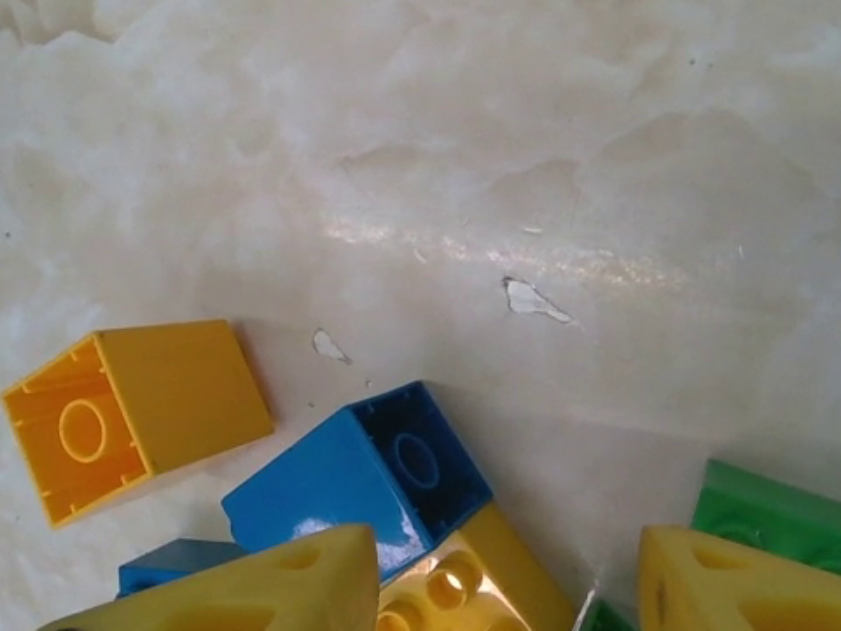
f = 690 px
If the small blue plastic brick at (385,465) and the orange lego at (137,404) traded places in a tray, with the orange lego at (137,404) moving to where the small blue plastic brick at (385,465) is, which way in the image would the orange lego at (137,404) move, right or left?
right
If this photo were mirrored by mistake, on which side of the green brick at (757,511) would the small blue plastic brick at (385,465) appear, left or right?
right
When shrinking the frame from the left edge only, which survives the crop longest, the orange lego at (137,404) or the green brick at (757,511)?
the green brick
